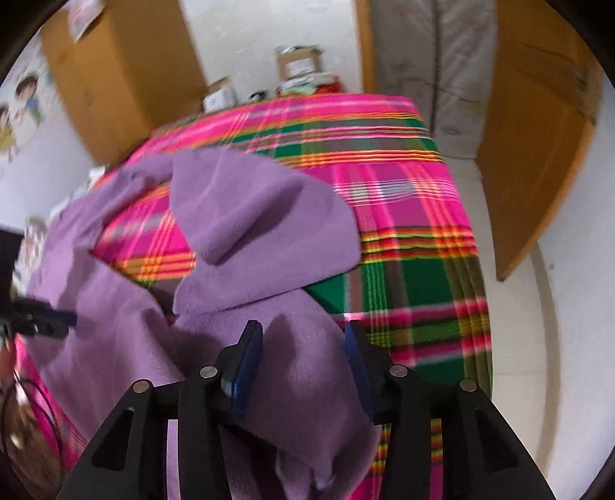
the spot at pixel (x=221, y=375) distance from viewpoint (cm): 7
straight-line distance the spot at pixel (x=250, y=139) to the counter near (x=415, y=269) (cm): 30
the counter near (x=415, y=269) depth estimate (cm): 16
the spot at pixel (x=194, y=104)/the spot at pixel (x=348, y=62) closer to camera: spot at pixel (x=348, y=62)
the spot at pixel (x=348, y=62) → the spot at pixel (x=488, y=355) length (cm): 134
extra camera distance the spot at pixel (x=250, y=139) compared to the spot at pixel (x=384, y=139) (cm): 5
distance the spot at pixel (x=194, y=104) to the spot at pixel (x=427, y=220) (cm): 149
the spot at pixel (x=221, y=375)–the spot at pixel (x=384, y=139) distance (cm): 31
